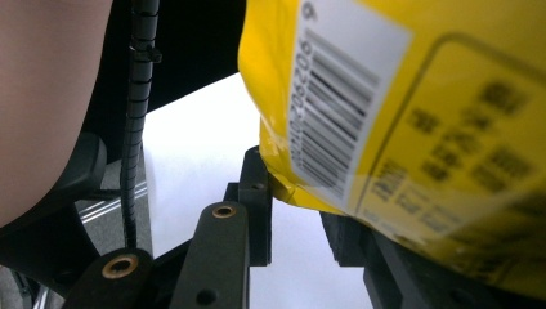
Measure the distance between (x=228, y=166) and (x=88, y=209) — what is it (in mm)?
1211

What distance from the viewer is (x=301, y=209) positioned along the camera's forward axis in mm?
233

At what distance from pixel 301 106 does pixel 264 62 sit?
1.7 centimetres

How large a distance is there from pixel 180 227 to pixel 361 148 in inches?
8.88

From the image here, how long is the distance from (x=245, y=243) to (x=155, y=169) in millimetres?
276

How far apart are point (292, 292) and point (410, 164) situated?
0.166 metres

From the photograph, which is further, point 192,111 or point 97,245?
point 97,245

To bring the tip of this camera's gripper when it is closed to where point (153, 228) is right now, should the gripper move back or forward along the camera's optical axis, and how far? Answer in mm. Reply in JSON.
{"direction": "forward", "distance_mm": 145}

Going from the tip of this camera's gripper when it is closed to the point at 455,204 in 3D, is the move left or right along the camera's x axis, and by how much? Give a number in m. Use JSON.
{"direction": "right", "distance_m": 0.027}

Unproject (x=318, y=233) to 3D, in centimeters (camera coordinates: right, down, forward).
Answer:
(3.6, 6.1, 21.5)

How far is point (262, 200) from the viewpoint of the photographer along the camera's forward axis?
0.274 feet

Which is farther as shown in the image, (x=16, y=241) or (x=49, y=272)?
(x=49, y=272)

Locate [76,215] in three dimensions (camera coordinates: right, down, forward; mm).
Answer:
(-208, 66, 296)

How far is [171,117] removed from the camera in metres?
0.367

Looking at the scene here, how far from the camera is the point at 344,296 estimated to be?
7.18 inches

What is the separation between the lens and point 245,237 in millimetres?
66

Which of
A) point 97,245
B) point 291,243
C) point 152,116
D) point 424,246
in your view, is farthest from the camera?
point 97,245

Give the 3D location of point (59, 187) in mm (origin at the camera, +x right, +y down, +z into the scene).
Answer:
(-178, 28, 232)

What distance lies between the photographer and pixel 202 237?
0.213 feet

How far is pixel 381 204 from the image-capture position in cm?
6.8

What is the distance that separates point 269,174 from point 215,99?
11.57 inches

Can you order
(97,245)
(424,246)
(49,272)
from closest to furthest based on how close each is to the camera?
(424,246) → (49,272) → (97,245)

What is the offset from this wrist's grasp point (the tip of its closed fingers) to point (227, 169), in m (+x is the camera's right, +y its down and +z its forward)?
(-0.055, 0.009, 0.172)

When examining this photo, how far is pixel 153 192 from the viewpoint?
28.9 cm

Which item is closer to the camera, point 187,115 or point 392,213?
point 392,213

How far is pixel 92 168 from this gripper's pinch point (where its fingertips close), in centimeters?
21.8

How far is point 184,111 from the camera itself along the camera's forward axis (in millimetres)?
369
